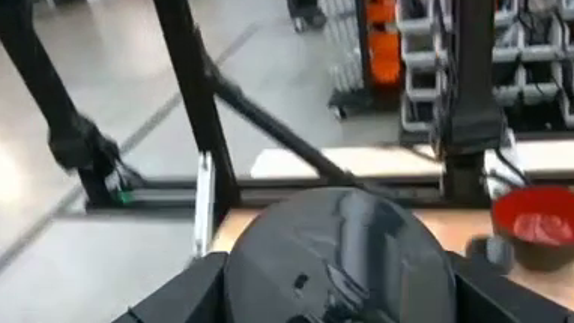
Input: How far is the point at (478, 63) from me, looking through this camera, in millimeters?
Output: 585 millimeters
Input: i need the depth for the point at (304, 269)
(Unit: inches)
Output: 3 inches
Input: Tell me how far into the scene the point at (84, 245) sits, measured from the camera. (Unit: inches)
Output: 89 inches
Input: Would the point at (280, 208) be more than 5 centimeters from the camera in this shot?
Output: Yep
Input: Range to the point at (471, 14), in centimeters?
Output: 56 centimeters
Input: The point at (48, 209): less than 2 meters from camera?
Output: Nope
